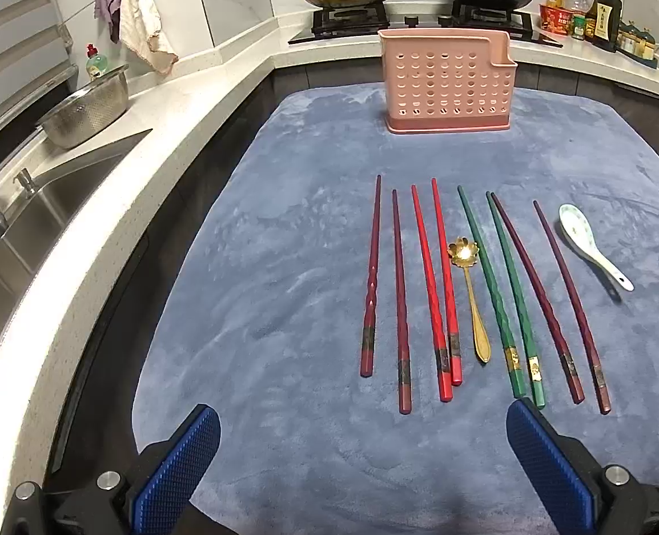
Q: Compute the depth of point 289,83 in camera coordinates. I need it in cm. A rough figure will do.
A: 82 cm
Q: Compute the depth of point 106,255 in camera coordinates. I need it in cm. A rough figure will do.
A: 31 cm
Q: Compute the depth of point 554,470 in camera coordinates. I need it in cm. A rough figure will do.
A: 6 cm
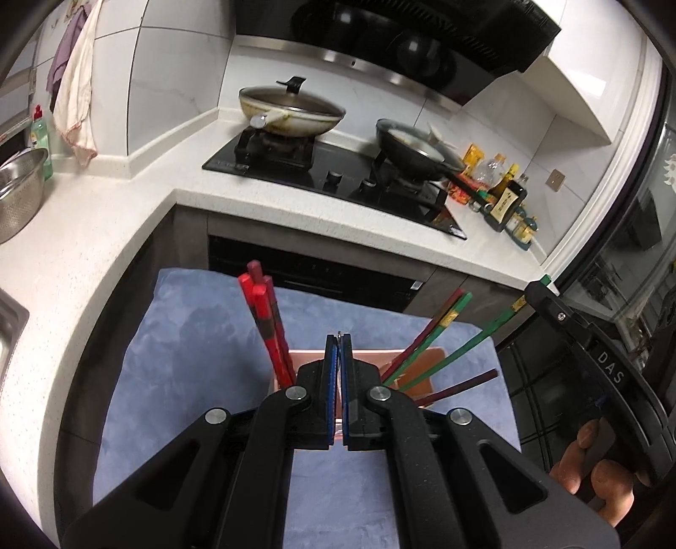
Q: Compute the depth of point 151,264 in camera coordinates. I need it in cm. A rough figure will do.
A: 45 cm
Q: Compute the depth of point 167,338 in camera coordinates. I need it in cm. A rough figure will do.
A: 31 cm
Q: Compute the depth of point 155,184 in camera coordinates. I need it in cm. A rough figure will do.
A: 44 cm
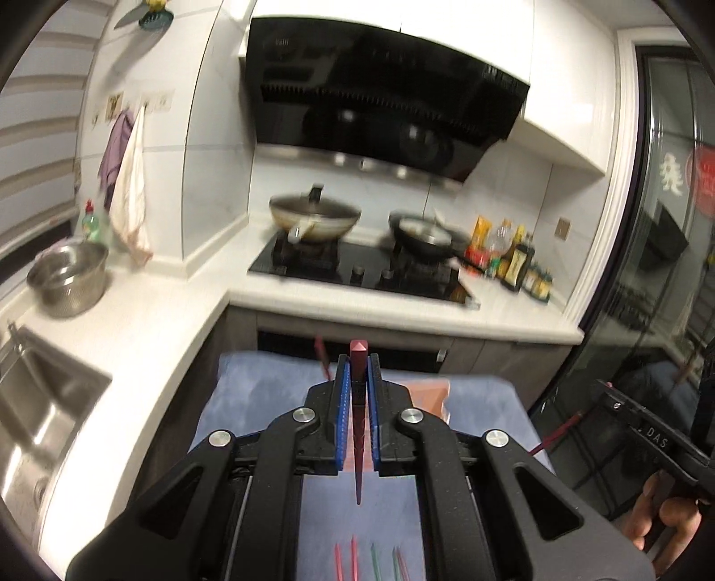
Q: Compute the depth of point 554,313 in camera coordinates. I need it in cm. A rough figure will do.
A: 100 cm
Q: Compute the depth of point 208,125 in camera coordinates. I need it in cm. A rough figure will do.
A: 58 cm
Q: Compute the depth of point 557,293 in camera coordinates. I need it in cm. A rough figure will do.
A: 105 cm
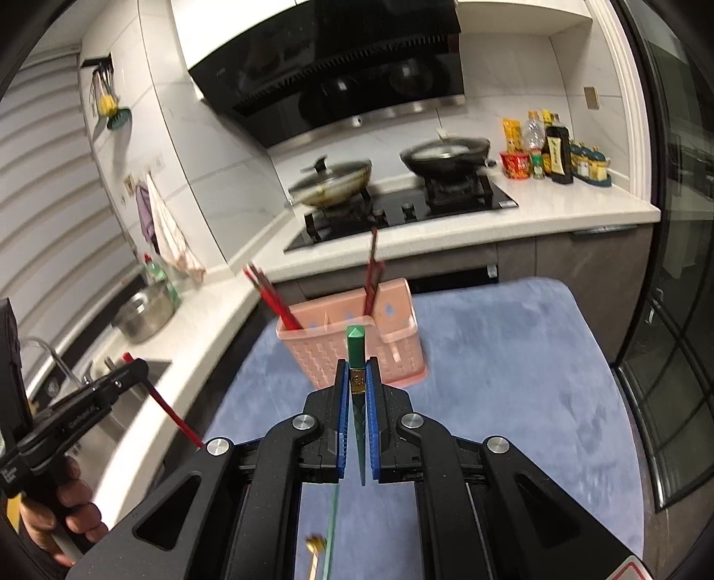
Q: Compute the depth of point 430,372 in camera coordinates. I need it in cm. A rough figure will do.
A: 42 cm
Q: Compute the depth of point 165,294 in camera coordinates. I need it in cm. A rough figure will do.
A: 76 cm
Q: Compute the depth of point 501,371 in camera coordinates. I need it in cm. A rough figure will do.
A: 37 cm
